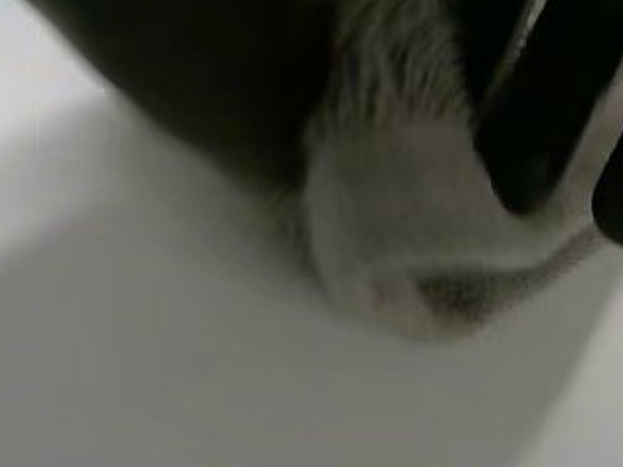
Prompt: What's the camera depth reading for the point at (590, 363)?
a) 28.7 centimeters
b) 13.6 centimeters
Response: b) 13.6 centimeters

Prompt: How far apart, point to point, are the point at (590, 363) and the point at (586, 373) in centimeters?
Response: 0.3 centimeters.

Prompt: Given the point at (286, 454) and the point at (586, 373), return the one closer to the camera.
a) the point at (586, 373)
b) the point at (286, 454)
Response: b) the point at (286, 454)

